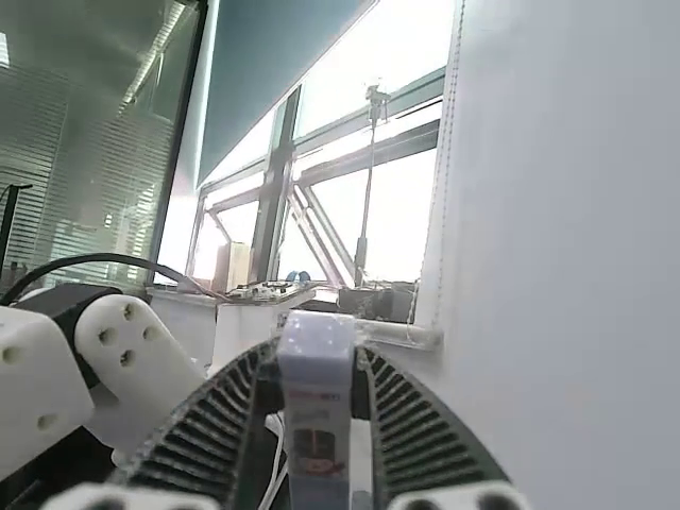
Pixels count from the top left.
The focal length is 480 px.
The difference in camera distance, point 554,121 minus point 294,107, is -107 centimeters.
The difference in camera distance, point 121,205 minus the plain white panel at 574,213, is 193 centimeters.
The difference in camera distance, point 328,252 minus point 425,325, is 66 centimeters.
